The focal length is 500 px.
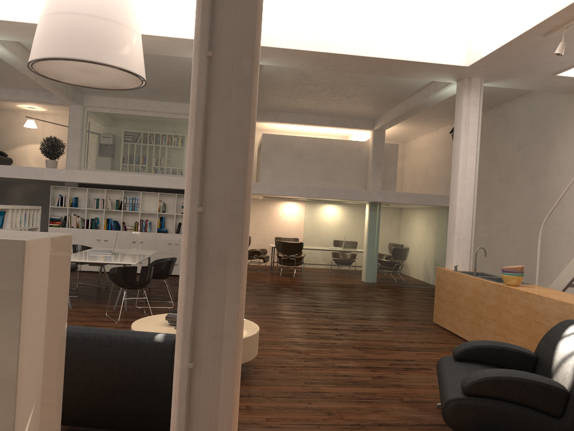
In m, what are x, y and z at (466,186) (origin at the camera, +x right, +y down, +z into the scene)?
(3.55, -0.58, 9.85)

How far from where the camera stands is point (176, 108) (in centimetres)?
1550

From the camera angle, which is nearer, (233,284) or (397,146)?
(233,284)

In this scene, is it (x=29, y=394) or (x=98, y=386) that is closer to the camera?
(x=29, y=394)

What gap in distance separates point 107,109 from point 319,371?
466 inches

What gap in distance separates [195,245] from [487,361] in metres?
3.78

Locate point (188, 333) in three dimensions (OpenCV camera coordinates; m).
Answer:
(-0.60, 0.72, 3.05)

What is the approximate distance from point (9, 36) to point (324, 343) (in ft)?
25.7

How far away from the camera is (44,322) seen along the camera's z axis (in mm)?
2047

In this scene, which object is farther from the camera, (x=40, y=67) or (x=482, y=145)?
(x=482, y=145)

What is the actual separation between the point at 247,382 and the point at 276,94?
9.20 meters

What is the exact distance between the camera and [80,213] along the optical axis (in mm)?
15069

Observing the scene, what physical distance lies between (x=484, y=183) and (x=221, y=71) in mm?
12268

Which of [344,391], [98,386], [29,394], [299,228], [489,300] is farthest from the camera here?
[299,228]

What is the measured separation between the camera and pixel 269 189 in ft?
49.0

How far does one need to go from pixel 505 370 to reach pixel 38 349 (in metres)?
3.87

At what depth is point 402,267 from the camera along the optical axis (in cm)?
1585

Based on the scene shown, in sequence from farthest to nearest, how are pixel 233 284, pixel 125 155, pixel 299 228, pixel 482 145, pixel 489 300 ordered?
pixel 299 228, pixel 125 155, pixel 482 145, pixel 489 300, pixel 233 284

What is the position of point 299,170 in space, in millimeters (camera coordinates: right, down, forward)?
(400, -1498, 16505)

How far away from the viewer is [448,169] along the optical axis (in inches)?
638

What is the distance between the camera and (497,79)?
986cm

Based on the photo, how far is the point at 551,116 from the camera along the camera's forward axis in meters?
11.1

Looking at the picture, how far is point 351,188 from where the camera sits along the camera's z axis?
54.8ft
